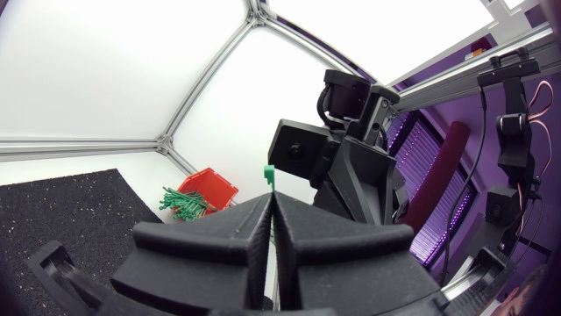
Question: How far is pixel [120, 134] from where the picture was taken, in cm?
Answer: About 56.2 cm

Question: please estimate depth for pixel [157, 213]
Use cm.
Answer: About 46.1 cm

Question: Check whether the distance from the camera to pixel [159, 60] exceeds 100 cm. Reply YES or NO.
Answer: NO

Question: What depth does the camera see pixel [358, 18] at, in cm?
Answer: About 46.8 cm

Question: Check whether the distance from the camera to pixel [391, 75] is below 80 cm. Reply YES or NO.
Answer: YES

